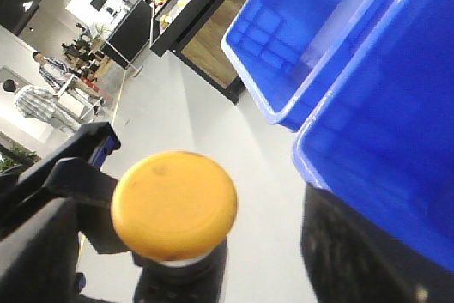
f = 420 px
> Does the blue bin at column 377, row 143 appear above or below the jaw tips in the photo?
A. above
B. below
A
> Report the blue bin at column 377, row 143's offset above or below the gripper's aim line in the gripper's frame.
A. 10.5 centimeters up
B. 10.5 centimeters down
B
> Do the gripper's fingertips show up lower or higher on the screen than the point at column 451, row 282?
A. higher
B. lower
A
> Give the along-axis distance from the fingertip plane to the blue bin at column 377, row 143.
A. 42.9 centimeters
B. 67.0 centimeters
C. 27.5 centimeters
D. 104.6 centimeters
C
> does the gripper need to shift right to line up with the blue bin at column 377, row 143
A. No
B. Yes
B
